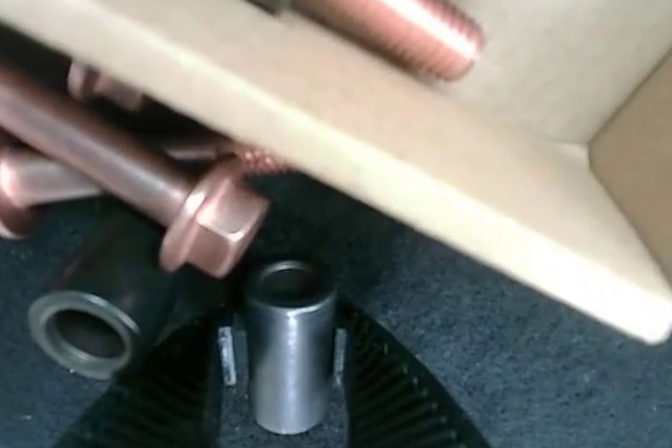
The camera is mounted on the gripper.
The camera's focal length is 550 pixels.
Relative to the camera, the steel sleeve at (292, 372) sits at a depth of 121 millimetres.
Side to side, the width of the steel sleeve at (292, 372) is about 20 millimetres.
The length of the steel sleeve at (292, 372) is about 40 millimetres.
